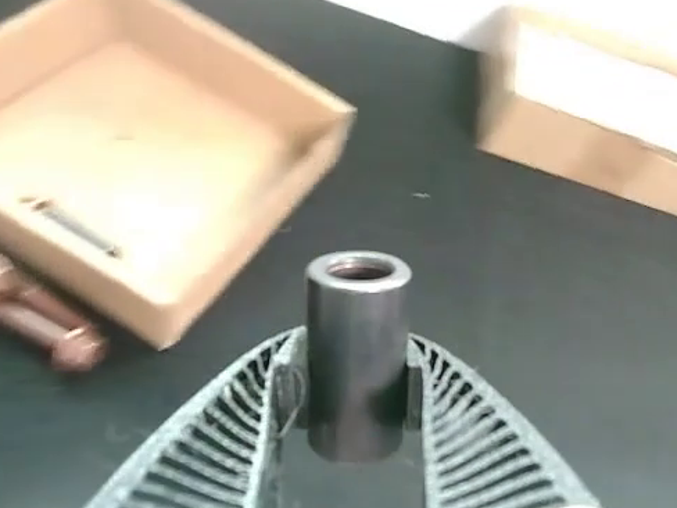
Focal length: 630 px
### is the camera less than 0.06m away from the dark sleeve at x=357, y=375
No.

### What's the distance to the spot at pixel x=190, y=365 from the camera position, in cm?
It's 29.3cm away.

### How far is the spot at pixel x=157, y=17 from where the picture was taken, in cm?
Looks like 37.3cm.

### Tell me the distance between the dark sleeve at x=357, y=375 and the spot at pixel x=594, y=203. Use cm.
Around 36.4cm.

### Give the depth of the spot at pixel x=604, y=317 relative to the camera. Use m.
0.373m or so.

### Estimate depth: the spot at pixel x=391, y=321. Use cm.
About 11.7cm from the camera.

